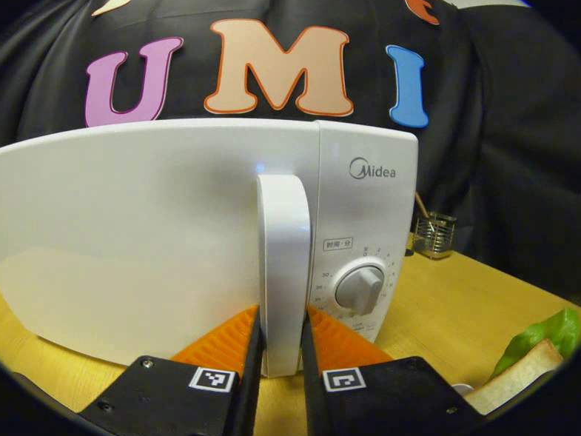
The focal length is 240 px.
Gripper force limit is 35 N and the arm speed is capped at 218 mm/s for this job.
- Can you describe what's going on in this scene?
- A two-fingered gripper with orange pads is at the handle of a white Midea microwave on a wooden-looking table. Colourful letters hang on a dark cloth behind it, and a small wire basket stands in the background. Something that looks like bread with a green leaf is at the lower right.
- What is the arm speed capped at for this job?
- The arm speed is capped at 218 mm/s.
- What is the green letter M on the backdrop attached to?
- The M is orange-tan, not green; it's on black fabric.
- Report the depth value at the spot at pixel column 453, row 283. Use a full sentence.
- From the viewpoint of this photo, the spot at pixel column 453, row 283 is 0.350 m away.
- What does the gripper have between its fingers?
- The white appliance's door handle.
